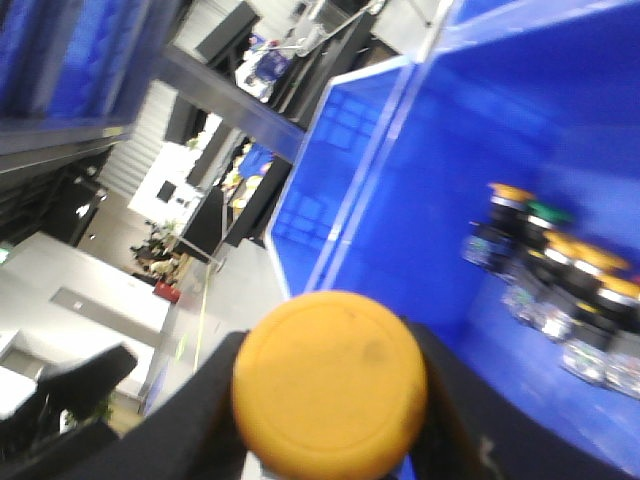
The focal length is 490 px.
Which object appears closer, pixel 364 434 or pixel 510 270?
pixel 364 434

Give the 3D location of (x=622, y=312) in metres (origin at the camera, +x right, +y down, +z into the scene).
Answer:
(0.205, 0.056, 0.333)

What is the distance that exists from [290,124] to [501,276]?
0.59 metres

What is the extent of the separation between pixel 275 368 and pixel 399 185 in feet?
1.31

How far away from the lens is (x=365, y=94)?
32.06 inches

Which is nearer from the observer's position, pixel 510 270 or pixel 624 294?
pixel 624 294

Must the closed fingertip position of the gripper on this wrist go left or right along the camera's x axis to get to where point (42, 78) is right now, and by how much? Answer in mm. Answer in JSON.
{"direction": "left", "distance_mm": 277}

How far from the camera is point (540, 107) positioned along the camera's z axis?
0.46 meters

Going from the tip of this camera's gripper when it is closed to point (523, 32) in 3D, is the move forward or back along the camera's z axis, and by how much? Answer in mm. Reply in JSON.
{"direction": "forward", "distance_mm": 207}

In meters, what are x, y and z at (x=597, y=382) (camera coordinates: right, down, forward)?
(0.189, 0.104, 0.336)

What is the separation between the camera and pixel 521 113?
47.7 centimetres

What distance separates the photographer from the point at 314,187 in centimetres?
94.2

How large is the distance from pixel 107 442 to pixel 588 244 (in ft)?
1.24

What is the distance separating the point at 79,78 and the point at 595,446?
72.9 cm

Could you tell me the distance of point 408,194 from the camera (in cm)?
47.9

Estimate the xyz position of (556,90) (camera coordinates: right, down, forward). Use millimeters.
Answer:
(197, -113, 408)

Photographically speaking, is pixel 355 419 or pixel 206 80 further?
pixel 206 80

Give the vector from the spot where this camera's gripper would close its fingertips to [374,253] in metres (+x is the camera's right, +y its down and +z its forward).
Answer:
(0.054, -0.007, 0.369)

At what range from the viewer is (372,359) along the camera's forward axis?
0.301 feet

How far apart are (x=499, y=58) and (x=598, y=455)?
29.7 centimetres

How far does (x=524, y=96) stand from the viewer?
455 millimetres

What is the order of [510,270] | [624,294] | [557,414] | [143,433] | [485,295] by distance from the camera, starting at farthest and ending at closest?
[485,295] > [510,270] > [557,414] > [624,294] > [143,433]

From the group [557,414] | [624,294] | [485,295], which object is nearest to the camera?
[624,294]

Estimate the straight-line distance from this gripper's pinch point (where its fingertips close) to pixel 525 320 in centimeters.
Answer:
34.2

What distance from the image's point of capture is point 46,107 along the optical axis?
52.7cm

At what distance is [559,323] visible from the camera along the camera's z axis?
0.38m

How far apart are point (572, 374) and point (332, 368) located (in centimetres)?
32.8
